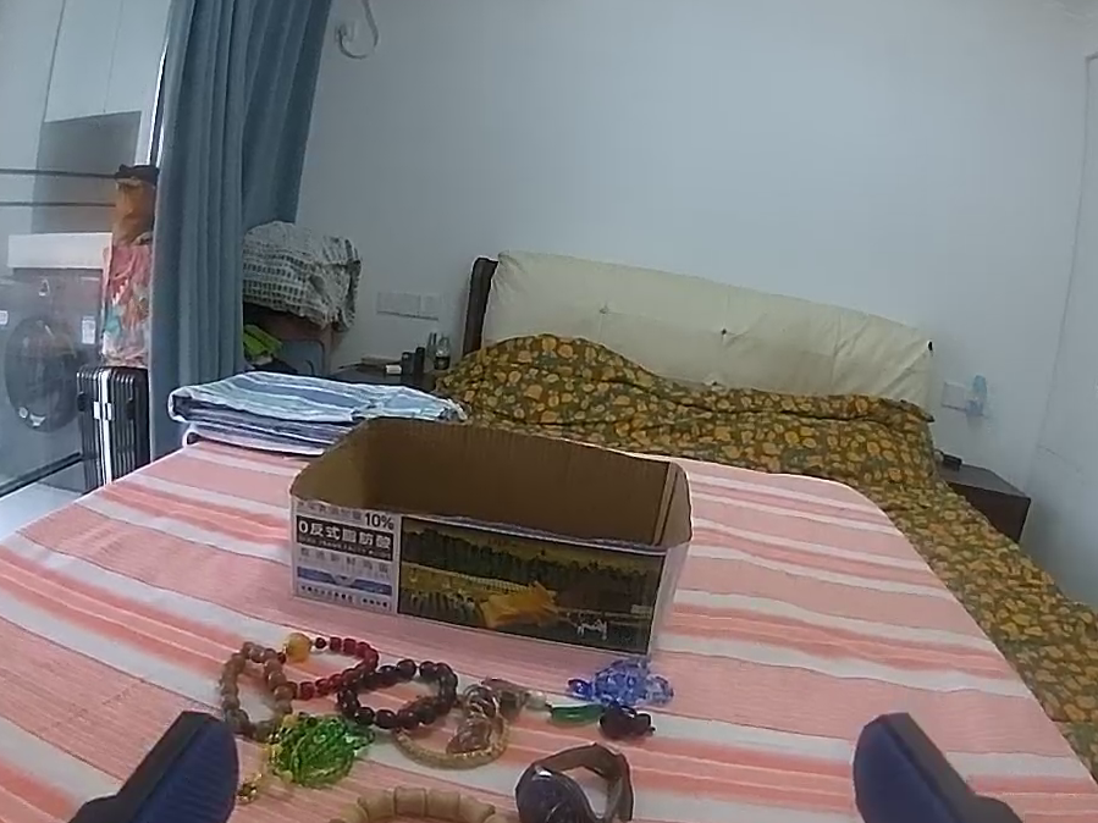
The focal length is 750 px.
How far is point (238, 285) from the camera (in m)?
2.150
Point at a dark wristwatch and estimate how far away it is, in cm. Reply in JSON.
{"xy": [558, 815], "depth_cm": 33.6}
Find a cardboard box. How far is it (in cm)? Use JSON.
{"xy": [484, 528], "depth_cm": 51.2}
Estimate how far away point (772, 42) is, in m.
2.397
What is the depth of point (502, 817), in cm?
34.0
